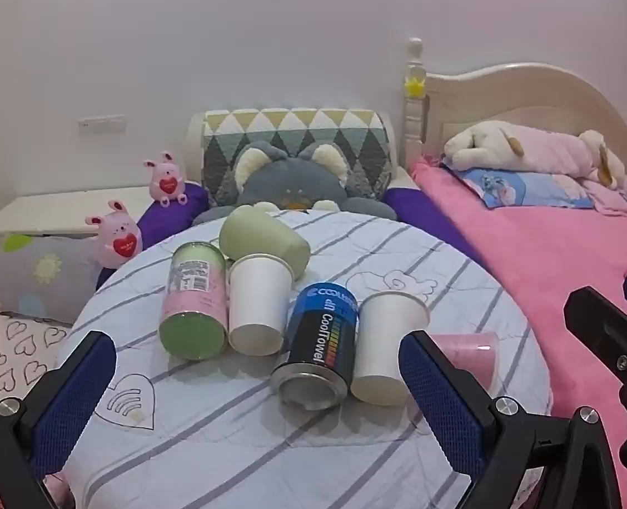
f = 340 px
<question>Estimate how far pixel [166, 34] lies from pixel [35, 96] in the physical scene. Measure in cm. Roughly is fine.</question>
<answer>~69cm</answer>
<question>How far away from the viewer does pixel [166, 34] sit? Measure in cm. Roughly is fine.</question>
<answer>~98cm</answer>
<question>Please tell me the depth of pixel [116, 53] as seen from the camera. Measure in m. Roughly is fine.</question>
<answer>~0.98m</answer>
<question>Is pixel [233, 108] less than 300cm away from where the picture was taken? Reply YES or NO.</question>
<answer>YES</answer>
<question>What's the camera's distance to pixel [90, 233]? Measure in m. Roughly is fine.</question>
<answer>~0.99m</answer>
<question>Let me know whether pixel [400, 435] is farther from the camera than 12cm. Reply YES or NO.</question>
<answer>YES</answer>
